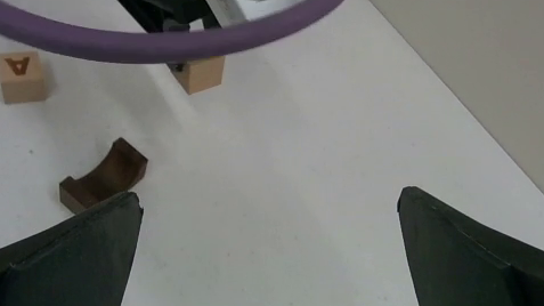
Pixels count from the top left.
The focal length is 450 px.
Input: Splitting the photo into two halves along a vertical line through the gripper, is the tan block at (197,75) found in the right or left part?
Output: Left
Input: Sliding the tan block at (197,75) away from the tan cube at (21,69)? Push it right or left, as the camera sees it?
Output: Right
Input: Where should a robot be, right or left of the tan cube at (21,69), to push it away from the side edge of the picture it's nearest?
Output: Left
